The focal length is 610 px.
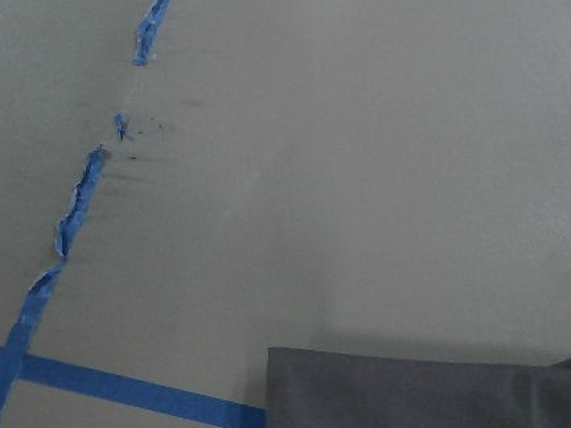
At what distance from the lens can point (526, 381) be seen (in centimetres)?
25.3

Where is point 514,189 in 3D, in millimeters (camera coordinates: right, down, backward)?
(109, -11, -284)

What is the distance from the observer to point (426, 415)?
0.25 meters

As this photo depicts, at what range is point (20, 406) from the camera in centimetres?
25.5

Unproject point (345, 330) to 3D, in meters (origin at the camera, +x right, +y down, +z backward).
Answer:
(0.026, 0.050, -0.264)

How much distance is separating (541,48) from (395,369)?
0.603ft

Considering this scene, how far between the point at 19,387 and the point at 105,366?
0.03m

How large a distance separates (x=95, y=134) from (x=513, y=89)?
0.20 m

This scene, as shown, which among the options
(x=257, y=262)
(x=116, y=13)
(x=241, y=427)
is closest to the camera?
(x=241, y=427)

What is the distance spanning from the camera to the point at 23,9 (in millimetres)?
315

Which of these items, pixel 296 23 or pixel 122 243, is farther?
pixel 296 23

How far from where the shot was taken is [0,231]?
27.8cm

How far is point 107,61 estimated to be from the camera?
306mm

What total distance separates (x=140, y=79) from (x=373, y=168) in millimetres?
121

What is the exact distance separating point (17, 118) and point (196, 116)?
0.269 ft

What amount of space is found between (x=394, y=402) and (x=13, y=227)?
179 mm

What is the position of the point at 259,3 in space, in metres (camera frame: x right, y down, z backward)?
(-0.014, -0.110, -0.317)

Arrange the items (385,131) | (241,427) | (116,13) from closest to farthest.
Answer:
(241,427), (385,131), (116,13)

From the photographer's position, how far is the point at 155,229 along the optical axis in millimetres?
279

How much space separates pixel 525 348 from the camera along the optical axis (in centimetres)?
26.2

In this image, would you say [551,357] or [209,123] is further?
[209,123]

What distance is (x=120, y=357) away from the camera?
10.28 inches
